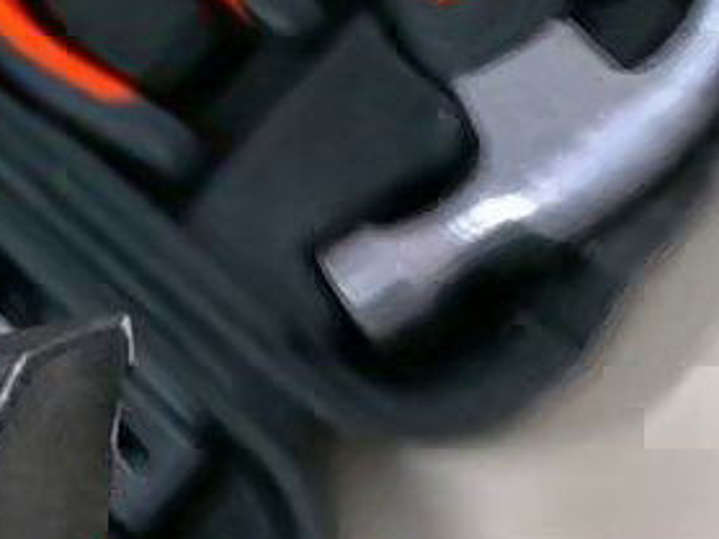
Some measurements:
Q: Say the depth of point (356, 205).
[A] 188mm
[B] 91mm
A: A
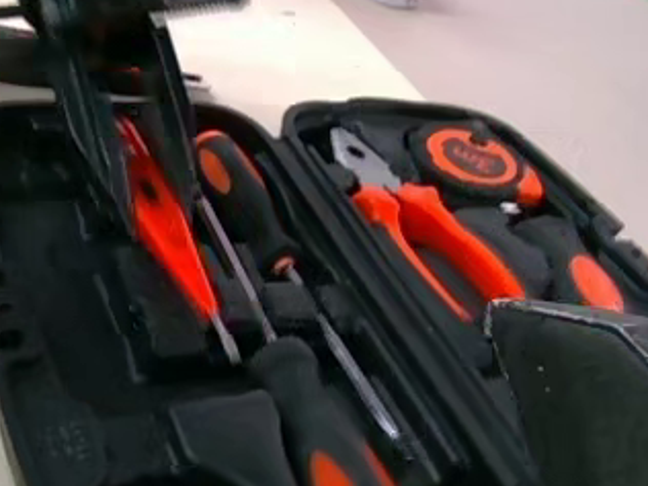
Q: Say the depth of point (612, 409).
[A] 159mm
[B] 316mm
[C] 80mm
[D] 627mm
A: C
